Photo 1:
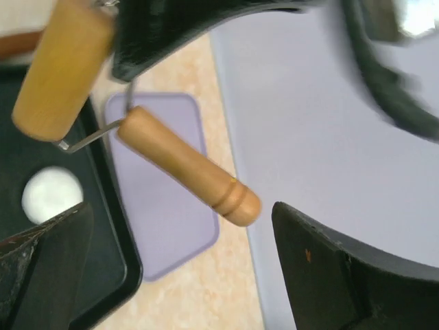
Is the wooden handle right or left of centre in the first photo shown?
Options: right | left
left

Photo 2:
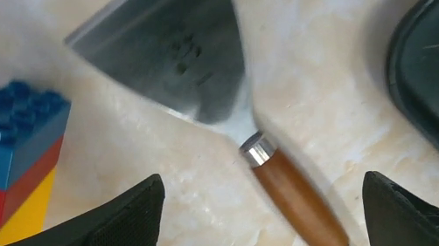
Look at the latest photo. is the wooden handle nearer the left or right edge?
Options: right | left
right

